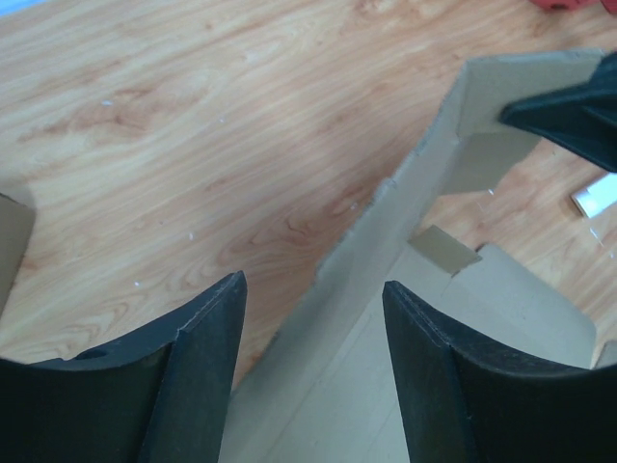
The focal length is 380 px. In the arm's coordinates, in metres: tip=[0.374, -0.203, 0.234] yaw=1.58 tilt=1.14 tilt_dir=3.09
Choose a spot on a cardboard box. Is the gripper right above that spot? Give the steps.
Cardboard box: pixel (318, 400)
Going straight down, the gripper lands at: (282, 312)
Offset right in the picture ~ 0.037 m
Offset up in the picture ~ -0.078 m
Picture right, in the arm's axes = (cos(yaw), sin(yaw)) = (cos(1.58), sin(1.58)) = (-0.009, 1.000)
Picture up, in the arm's axes = (-sin(yaw), cos(yaw)) = (-1.000, -0.009)
Move = offset right * picture right + offset up * picture up = 0.037 * (-0.009, 1.000) + (-0.078) * (-1.000, -0.009) = (0.078, 0.038) m
Goal = tip + move = (0.374, -0.203) + (0.078, 0.038) = (0.452, -0.165) m
Length of the move = sqrt(0.078**2 + 0.038**2) = 0.087 m
Lined up (within 0.02 m)? 0.087 >= 0.02, so no
